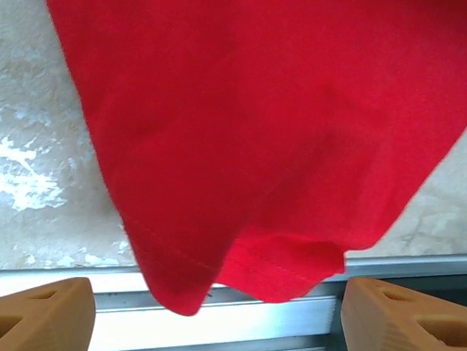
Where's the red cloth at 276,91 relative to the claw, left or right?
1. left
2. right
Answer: 2.
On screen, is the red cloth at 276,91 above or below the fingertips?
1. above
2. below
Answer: 1.
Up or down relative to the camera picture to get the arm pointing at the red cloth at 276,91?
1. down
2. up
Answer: 2.
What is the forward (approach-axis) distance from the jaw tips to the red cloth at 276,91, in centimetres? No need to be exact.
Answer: 6 centimeters
